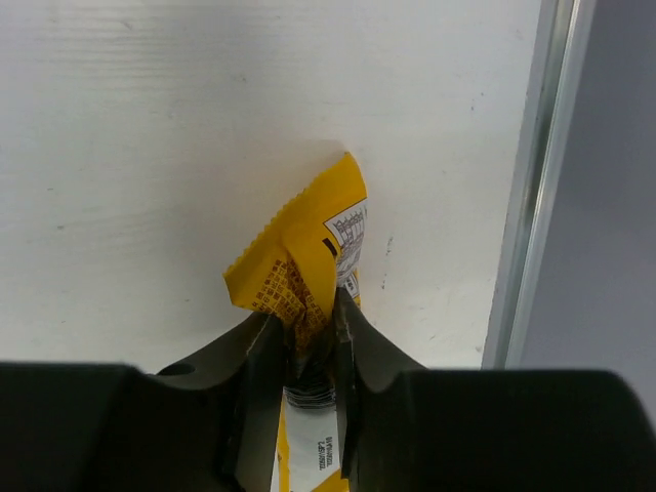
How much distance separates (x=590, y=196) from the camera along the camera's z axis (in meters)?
0.18

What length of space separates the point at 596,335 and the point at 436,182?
130 mm

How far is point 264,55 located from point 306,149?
0.03 metres

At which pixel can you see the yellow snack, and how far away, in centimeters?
(309, 257), 12.5 centimeters

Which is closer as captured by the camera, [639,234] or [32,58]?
[32,58]

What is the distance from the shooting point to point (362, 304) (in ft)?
0.55

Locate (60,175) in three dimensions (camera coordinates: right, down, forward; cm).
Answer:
(-7.9, -2.3, 11.8)

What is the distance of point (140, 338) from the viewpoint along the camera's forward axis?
0.15 metres

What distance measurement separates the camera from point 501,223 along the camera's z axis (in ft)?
0.56

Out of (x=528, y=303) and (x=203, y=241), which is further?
(x=528, y=303)

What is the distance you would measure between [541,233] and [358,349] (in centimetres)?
13.8

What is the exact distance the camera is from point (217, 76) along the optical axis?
11.7cm

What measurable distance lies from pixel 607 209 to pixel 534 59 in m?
0.08

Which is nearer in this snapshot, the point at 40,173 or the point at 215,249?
the point at 40,173

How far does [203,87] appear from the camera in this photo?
0.12 meters

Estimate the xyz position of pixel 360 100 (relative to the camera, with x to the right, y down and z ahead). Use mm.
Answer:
(10, -49, 131)

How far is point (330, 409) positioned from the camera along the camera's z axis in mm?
139

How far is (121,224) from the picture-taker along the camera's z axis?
0.13 metres
